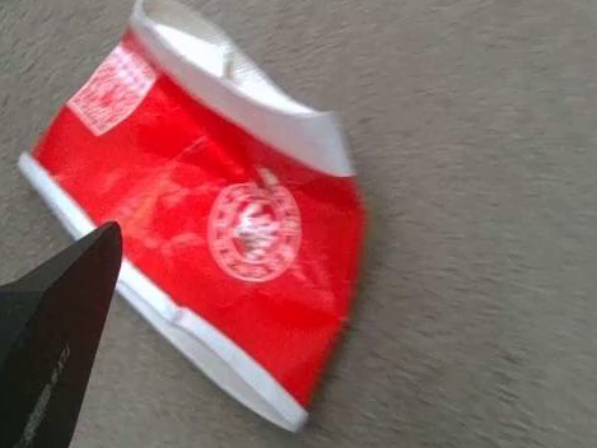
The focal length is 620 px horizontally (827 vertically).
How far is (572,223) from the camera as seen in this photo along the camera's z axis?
283mm

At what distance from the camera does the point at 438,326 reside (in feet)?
0.88

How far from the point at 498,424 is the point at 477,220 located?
0.07m

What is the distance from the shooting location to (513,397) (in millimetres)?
255

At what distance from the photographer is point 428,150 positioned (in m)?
0.30

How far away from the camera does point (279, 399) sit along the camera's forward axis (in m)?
0.24

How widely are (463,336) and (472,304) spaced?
0.01 meters

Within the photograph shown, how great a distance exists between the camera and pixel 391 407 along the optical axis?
257 millimetres

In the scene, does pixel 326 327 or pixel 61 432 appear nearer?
pixel 61 432

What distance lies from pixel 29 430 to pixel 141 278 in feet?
0.56

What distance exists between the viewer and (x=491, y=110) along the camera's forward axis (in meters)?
0.31

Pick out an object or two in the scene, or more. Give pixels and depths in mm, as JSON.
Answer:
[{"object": "red-and-white carton", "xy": [206, 217], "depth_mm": 272}]

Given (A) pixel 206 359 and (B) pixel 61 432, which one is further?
(A) pixel 206 359

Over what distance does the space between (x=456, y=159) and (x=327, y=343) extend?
0.330 ft

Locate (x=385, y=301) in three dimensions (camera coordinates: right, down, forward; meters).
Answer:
(0.039, 0.026, 0.274)

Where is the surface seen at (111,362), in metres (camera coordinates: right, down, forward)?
(-0.080, 0.045, 0.271)

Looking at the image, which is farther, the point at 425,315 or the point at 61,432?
the point at 425,315

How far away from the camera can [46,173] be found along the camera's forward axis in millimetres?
289
